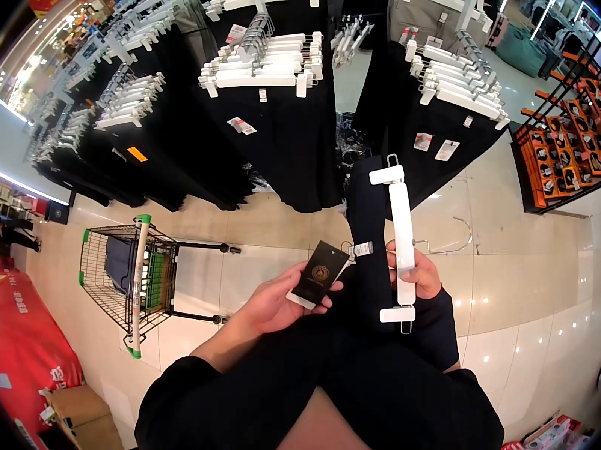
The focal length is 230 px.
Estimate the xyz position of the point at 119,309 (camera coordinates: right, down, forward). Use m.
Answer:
(-0.960, 0.450, 0.877)

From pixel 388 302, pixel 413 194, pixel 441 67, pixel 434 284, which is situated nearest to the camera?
pixel 434 284

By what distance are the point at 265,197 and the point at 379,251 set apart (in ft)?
4.52

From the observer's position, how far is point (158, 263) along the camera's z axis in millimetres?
982

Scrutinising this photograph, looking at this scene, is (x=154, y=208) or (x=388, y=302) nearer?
(x=388, y=302)

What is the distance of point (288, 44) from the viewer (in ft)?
1.62

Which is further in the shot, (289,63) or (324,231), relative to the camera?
(324,231)

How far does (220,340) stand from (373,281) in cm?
28.2

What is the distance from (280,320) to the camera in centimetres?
36.8

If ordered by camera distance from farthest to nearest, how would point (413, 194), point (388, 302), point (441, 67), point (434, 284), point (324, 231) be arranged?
point (324, 231)
point (413, 194)
point (441, 67)
point (388, 302)
point (434, 284)

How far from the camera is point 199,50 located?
701 millimetres

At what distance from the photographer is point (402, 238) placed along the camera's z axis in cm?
34.8

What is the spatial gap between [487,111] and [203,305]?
190.0cm

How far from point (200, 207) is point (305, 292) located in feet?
5.20

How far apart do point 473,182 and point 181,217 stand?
238.4cm

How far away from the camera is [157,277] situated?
98.1 centimetres

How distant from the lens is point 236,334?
0.35 metres

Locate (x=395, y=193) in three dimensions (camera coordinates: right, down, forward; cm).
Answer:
(15.8, -5.2, 36.0)

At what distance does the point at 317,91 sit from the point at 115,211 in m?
2.31

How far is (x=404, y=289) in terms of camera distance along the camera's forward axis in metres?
0.34

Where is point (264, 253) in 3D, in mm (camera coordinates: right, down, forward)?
(-264, 209, 1654)

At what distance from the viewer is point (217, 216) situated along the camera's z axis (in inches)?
66.43
